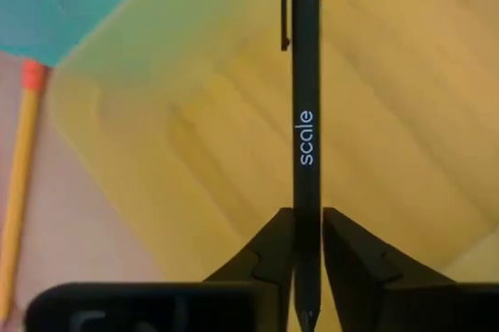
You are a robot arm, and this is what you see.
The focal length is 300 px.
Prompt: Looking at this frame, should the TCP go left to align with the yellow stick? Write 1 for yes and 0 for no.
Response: 1

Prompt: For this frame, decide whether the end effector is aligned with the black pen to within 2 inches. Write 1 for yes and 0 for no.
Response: 1

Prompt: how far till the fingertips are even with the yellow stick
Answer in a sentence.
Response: The along-axis distance from the fingertips to the yellow stick works out to 4.1 inches.

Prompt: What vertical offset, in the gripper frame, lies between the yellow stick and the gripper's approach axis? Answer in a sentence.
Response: In the eye-in-hand camera, the up/down gap between the gripper's aim and the yellow stick is 1.8 inches up.

